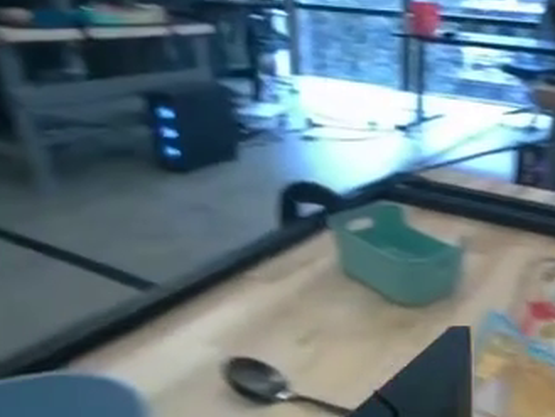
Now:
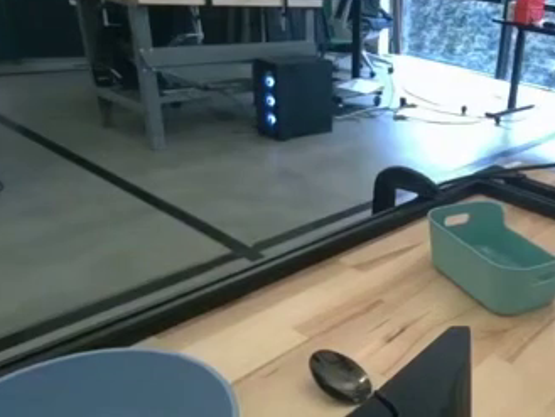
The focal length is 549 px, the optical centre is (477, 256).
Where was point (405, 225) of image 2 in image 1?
[310, 235]
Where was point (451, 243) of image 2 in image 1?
[357, 248]
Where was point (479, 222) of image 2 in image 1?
[383, 224]
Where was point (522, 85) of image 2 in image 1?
[428, 95]
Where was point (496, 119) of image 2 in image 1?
[406, 130]
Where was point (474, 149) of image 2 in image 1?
[387, 162]
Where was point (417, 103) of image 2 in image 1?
[324, 123]
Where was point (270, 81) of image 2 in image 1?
[165, 113]
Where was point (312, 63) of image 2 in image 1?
[209, 90]
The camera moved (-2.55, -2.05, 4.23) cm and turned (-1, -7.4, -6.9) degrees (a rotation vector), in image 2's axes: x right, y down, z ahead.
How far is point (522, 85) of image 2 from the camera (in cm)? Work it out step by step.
In image 1: (428, 95)
Lens distortion: small
With the camera's turn undone = (428, 95) rotated by (1, 7.4, 6.9) degrees = (519, 84)
Parallax in x = 519 - 522 = -3 px, too small to triangulate
Estimated depth ≈ 515.4 cm
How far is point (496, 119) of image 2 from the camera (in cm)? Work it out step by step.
In image 1: (406, 130)
Lens distortion: small
With the camera's turn undone = (406, 130) rotated by (1, 7.4, 6.9) degrees = (493, 117)
Parallax in x = 493 - 496 = -3 px, too small to triangulate
Estimated depth ≈ 464.3 cm
